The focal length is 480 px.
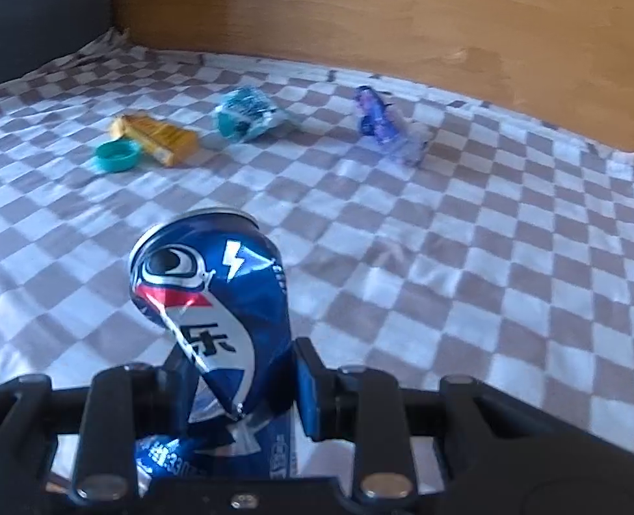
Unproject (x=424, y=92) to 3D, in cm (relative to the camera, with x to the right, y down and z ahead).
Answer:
(15.7, -22.9, 64.3)

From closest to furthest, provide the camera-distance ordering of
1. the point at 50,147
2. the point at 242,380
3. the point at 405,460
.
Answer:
1. the point at 405,460
2. the point at 242,380
3. the point at 50,147

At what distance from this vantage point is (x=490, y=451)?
0.218 feet

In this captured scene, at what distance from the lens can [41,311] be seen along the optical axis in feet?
0.960

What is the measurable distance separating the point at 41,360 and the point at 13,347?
0.025 meters

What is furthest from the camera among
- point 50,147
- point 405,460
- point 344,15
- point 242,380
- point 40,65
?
point 40,65

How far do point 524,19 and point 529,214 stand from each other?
0.272 m

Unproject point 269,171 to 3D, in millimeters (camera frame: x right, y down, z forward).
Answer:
(-48, -87, 486)

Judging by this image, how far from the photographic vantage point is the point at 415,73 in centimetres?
64.1

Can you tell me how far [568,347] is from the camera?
0.317 metres

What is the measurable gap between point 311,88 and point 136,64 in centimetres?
34.9

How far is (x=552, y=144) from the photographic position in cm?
58.1

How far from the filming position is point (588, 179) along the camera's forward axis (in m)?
0.536

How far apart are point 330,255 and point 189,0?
60.8cm

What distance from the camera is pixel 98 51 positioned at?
783mm

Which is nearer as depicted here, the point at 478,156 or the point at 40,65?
the point at 478,156

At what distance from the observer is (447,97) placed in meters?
0.631

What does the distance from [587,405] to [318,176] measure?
0.331m

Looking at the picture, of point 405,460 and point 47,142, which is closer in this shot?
point 405,460

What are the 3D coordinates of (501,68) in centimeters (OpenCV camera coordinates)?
(25.5, -24.5, 58.0)

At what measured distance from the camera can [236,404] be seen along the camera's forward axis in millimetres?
115

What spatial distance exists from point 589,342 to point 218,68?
681 mm

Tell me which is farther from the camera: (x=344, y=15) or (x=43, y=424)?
(x=344, y=15)
